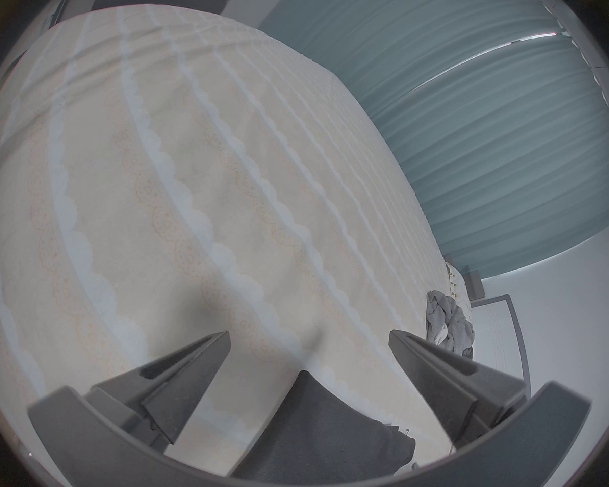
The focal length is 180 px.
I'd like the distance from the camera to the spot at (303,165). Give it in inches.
Around 8.7 inches.
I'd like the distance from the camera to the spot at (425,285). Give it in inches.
Around 17.9 inches.
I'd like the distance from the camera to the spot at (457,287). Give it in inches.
Around 34.2 inches.
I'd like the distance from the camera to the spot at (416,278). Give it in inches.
Around 15.9 inches.
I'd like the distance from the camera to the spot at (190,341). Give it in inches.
Around 3.4 inches.
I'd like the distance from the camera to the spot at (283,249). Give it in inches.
Around 6.1 inches.
